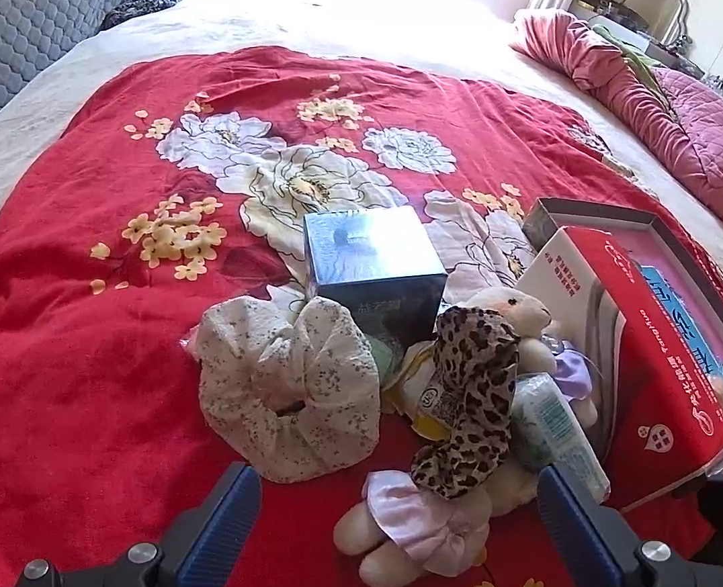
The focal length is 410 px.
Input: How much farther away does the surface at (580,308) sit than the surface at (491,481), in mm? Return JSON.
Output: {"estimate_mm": 50}
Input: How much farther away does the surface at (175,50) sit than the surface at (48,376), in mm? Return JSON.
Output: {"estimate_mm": 421}
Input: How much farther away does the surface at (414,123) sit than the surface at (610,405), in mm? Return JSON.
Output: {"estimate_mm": 302}
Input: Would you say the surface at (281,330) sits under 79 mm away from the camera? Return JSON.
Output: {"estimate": false}
